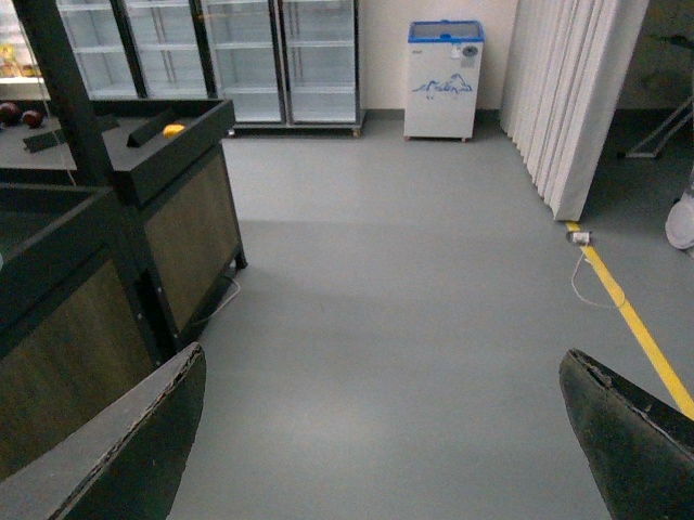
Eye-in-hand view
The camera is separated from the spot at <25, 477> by 6.0 centimeters.
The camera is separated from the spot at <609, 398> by 8.3 centimeters.
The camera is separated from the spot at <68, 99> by 87.2 centimeters.
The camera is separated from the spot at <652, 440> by 7.3 centimeters.
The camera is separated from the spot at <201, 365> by 9.6 centimeters.
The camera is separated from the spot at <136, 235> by 106.9 centimeters.
